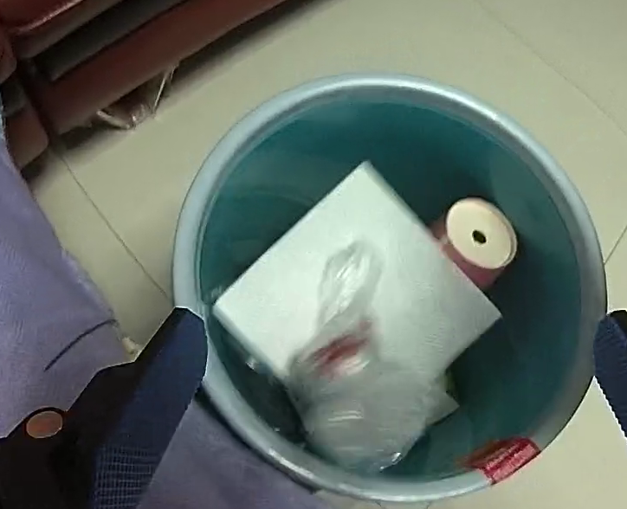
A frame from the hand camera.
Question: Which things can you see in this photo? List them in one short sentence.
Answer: There is a round teal bin holding a white square sheet, a clear plastic bag and a cardboard-like roll, with gripper fingers, purple fabric, reddish-brown furniture and a tiled floor around it.

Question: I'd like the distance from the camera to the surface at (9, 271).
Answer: 18.0 centimeters

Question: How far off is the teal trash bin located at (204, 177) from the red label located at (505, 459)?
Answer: 19.9 centimeters

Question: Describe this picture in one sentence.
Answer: Seen from above, a round teal bin with a few pieces of rubbish inside sits on a pale tiled floor between two dark gripper fingers, near reddish-brown furniture.

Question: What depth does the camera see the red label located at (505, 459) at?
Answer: 23.2 centimeters

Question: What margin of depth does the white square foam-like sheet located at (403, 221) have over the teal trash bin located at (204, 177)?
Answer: 7.0 centimeters

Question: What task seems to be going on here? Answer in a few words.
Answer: Handling or moving a trash bin

